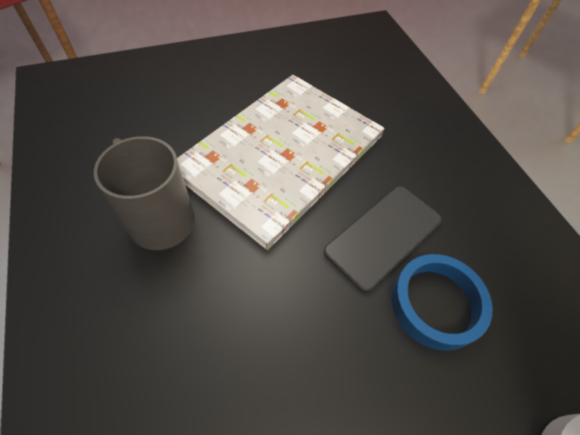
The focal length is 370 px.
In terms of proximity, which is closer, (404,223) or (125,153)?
(125,153)

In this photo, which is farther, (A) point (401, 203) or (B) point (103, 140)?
(B) point (103, 140)

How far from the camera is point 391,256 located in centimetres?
42.0

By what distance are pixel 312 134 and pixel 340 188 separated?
3.42 inches

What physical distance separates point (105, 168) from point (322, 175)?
0.802ft

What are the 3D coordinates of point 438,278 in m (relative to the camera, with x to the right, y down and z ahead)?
(0.167, 0.068, 0.417)

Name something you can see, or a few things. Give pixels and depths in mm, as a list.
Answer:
- phone (381, 238): 432 mm
- mug (141, 175): 413 mm
- book (277, 158): 476 mm

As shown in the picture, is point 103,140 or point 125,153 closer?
point 125,153

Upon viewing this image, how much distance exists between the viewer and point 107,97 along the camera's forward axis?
54.5 centimetres

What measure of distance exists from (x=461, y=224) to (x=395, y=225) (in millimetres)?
87

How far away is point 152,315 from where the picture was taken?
379 mm

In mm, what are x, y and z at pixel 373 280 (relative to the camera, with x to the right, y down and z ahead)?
(91, 69, 403)

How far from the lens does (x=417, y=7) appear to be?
1908mm

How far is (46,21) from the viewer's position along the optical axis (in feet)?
5.531

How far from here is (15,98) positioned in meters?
0.534

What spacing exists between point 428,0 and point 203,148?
1.998 metres

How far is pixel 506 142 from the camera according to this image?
1422 mm

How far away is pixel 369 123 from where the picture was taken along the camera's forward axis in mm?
519
